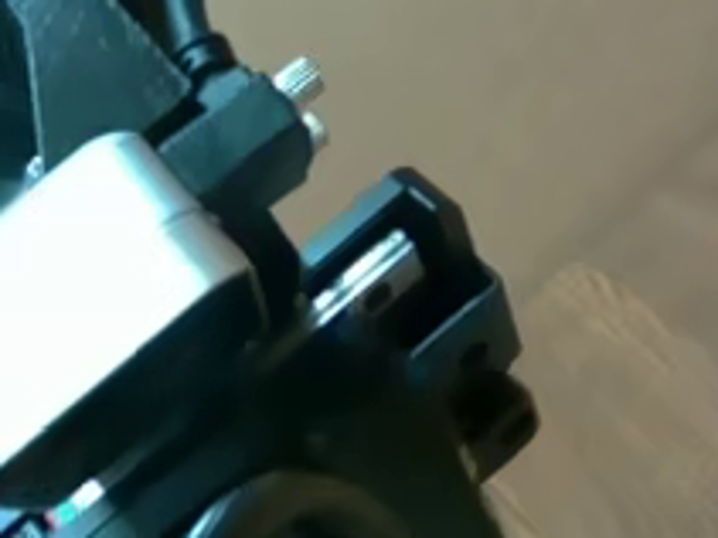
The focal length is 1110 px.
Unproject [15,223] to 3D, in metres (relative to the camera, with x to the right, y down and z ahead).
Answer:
(-0.040, -0.005, 0.126)

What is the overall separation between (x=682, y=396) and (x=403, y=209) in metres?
0.597

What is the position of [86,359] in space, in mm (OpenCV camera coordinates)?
(-31, 10, 123)

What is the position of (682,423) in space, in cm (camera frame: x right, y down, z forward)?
(20.6, 10.1, 73.1)

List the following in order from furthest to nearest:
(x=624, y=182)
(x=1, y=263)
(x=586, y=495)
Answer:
(x=624, y=182)
(x=586, y=495)
(x=1, y=263)

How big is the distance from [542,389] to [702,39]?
0.376 meters

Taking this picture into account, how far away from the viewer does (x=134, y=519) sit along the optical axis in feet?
0.566

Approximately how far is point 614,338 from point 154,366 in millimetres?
767

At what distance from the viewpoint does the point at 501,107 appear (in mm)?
1033

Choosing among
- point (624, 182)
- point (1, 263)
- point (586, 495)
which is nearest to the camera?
point (1, 263)

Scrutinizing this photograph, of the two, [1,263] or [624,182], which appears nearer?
[1,263]

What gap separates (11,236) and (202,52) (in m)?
0.076

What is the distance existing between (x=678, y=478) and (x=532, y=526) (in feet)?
0.354

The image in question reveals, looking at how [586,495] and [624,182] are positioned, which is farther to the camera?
[624,182]

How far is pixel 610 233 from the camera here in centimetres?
100.4

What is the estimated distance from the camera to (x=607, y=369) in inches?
33.08

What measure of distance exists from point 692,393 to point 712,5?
436mm

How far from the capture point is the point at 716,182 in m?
0.947

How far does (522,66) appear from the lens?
102.8 cm

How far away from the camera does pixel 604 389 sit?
823 mm

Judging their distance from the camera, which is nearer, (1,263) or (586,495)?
(1,263)

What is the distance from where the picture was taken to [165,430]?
174mm

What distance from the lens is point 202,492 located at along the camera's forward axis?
17.2 cm
